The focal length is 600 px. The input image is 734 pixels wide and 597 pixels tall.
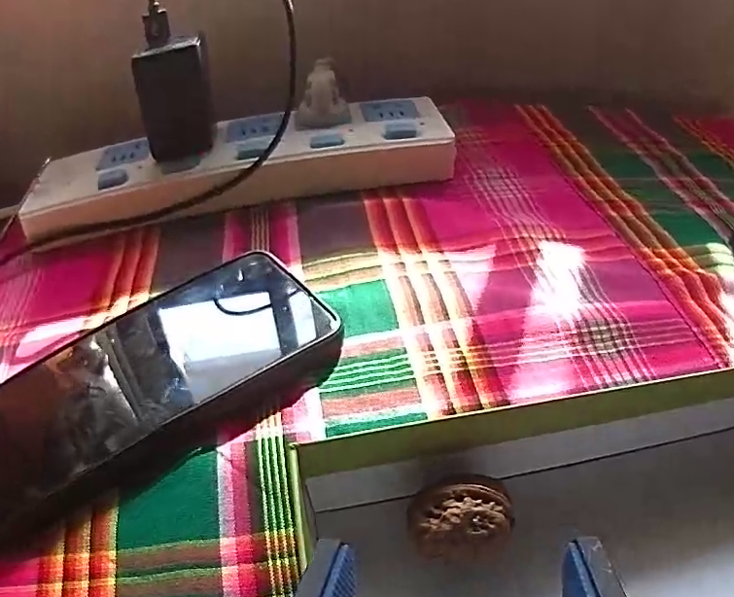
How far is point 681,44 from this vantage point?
0.441 meters

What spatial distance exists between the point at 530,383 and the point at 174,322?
14.4 cm

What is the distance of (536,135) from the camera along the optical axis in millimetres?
395

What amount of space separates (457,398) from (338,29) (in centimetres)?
33.7

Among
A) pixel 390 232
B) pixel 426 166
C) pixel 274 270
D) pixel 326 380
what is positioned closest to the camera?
pixel 326 380

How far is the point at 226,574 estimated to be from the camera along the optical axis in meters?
0.165

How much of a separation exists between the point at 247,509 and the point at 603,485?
0.117 metres

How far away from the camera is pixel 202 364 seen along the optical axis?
0.721ft

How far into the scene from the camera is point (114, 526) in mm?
178

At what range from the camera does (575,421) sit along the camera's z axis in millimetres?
169

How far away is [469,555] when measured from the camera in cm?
15.0

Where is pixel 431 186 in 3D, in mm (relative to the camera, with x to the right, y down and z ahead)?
(35, -64, 337)

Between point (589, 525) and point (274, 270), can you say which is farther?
point (274, 270)

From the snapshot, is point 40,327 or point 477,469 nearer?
point 477,469

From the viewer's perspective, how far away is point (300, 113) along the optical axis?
0.350m

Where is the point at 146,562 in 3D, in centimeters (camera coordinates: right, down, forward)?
(-7.3, 8.0, 16.8)

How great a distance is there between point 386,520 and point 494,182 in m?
0.227

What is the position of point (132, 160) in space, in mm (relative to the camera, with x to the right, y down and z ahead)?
(-142, -86, 338)

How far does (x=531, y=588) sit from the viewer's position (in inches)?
5.99

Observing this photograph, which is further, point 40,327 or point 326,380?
point 40,327

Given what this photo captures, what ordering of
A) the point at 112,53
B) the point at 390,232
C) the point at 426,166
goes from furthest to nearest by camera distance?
the point at 112,53 → the point at 426,166 → the point at 390,232

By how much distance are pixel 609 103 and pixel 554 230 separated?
231 mm

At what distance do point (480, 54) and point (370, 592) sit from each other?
418 mm
